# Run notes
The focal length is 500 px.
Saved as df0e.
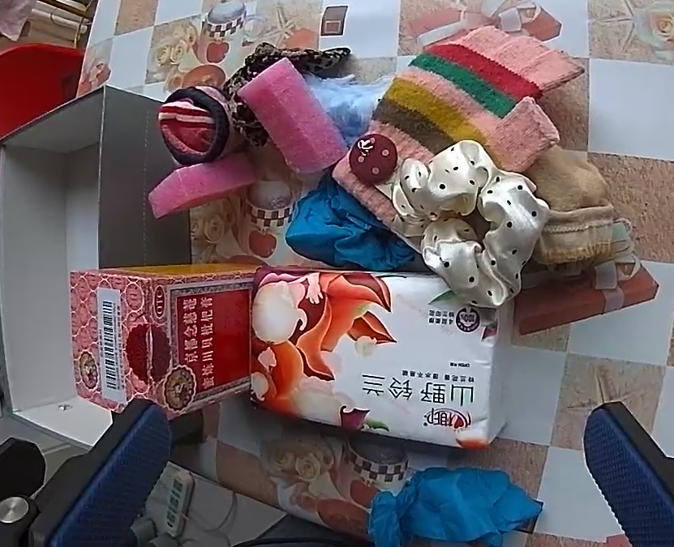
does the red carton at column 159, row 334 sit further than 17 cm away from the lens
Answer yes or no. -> Yes.
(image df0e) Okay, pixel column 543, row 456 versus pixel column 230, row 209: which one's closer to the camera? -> Pixel column 543, row 456 is closer to the camera.
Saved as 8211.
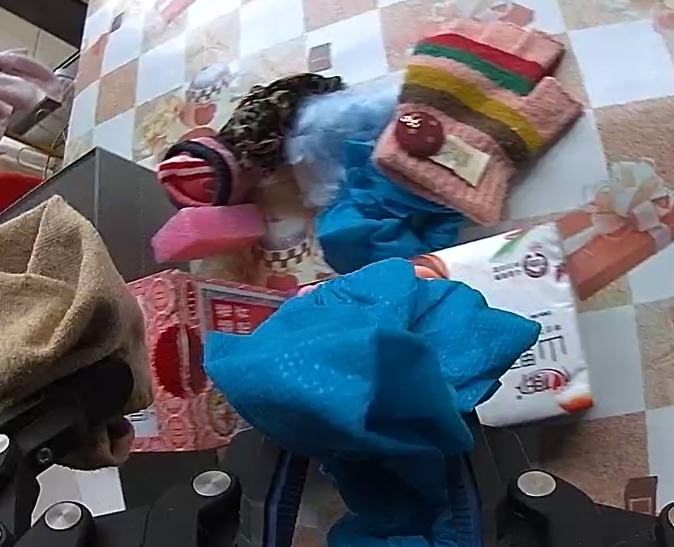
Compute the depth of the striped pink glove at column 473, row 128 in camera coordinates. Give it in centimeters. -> It's roughly 27.4 cm from the lens.
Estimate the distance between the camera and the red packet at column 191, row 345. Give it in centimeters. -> I'd estimate 20.5 cm.
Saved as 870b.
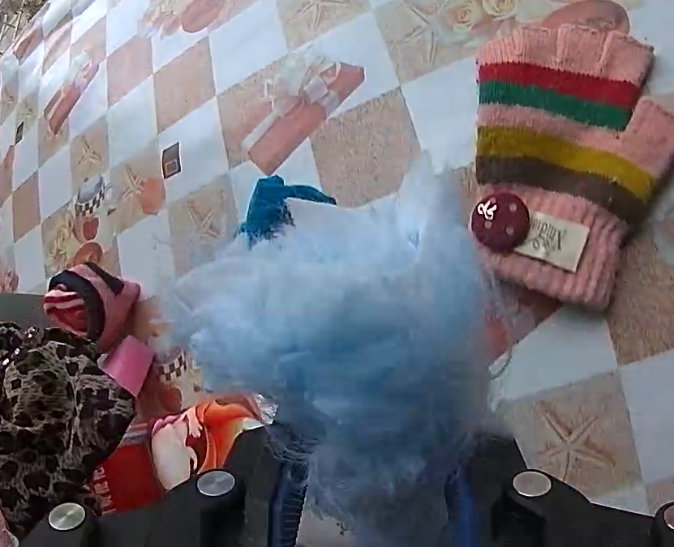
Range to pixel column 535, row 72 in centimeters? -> Roughly 22.8 cm.
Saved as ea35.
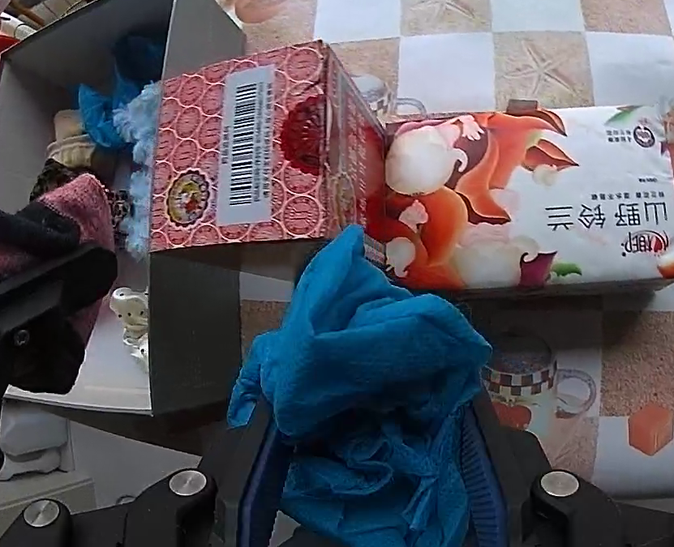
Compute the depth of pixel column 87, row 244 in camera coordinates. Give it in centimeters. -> Estimated at 13.3 cm.
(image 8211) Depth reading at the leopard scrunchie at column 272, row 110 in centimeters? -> Around 31.6 cm.
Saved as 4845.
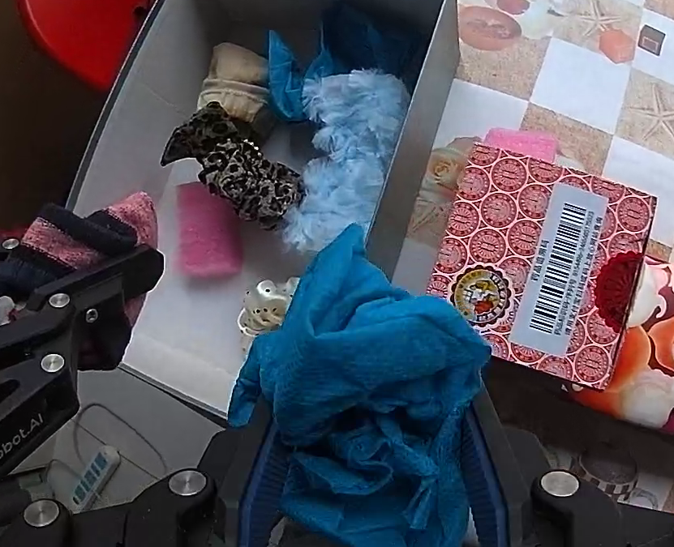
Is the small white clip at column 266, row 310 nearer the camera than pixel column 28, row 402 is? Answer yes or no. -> No.
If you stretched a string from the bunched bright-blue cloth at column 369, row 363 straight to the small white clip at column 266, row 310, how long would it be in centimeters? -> I get 21.6 cm.
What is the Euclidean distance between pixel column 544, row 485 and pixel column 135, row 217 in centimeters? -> 16.1 cm or so.
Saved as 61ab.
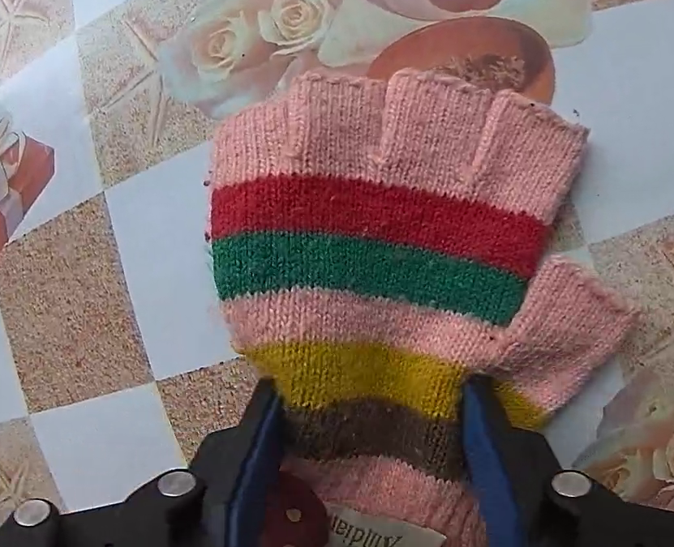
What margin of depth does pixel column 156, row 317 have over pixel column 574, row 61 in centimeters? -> My estimate is 2.8 cm.
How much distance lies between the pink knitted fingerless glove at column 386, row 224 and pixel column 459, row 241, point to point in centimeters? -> Just about 1.8 cm.
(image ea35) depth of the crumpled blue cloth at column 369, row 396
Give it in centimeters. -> Around 9.5 cm.
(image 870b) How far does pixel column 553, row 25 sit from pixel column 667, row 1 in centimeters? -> Approximately 7.2 cm.
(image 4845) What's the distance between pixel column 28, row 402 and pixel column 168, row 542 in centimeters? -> Best guess: 6.5 cm.
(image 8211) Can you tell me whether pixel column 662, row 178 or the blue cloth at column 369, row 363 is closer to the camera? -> The blue cloth at column 369, row 363 is nearer.
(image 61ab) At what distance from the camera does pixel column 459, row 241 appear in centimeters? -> Maybe 11.6 cm.
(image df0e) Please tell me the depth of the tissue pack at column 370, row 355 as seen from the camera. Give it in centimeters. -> Approximately 27.5 cm.
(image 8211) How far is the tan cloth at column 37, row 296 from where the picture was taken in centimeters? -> Somewhere near 12.0 cm.
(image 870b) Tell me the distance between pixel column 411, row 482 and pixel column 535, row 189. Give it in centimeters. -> Just about 18.2 cm.
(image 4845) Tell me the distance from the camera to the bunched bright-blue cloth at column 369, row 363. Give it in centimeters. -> The camera is 9.3 cm from the bunched bright-blue cloth at column 369, row 363.
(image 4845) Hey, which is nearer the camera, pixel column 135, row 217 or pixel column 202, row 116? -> It looks like pixel column 135, row 217 is nearer.
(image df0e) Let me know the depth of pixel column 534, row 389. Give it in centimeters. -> 29.6 cm or so.
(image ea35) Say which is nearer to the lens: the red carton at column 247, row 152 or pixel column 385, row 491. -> That would be pixel column 385, row 491.
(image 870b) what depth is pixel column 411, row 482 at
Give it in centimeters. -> Depth: 8.6 cm.
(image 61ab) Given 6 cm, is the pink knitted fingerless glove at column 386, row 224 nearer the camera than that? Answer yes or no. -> No.
